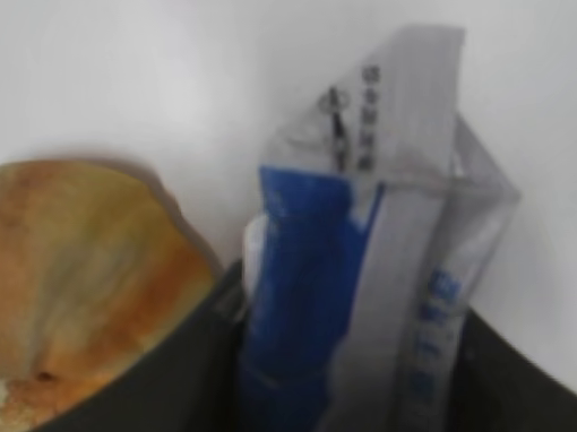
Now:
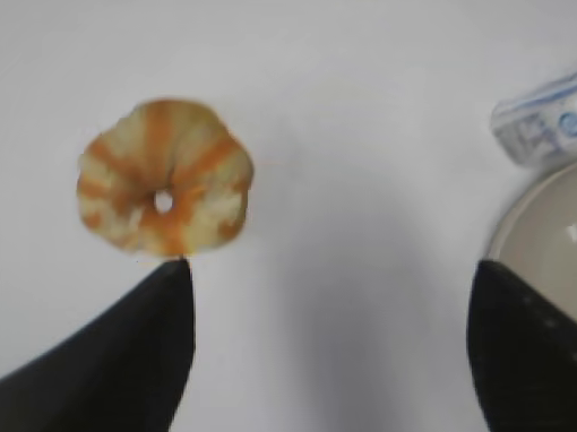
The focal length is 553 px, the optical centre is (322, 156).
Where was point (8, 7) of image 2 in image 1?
out of view
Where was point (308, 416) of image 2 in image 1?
out of view
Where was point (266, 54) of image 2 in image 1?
[309, 0]
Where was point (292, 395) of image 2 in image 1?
out of view
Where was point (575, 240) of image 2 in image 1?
out of view
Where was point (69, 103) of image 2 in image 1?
out of view
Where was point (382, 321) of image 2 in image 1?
out of view
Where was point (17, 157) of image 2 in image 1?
out of view
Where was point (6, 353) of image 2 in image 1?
out of view
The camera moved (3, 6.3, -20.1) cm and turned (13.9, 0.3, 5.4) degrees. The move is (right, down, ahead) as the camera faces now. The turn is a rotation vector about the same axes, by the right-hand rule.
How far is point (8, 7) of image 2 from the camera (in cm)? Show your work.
In image 1: out of view, so can't triangulate
Depth by eye: about 36.2 cm
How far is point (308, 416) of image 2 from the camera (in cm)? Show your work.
In image 1: out of view, so can't triangulate
Depth by eye: about 34.6 cm
